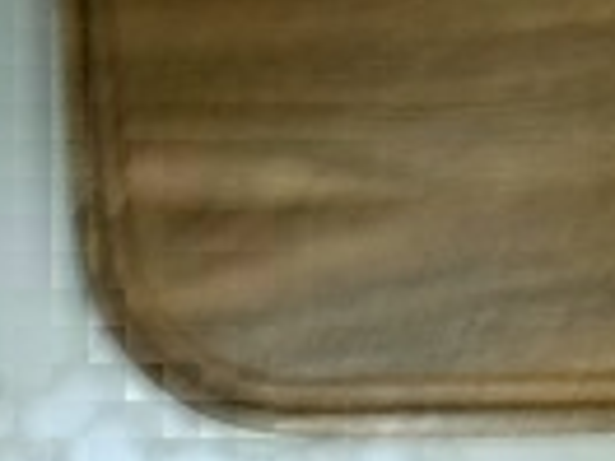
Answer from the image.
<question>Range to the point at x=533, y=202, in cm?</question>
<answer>38.1</answer>
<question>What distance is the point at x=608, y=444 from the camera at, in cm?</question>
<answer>39.3</answer>
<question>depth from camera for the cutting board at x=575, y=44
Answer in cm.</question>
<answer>38.3</answer>
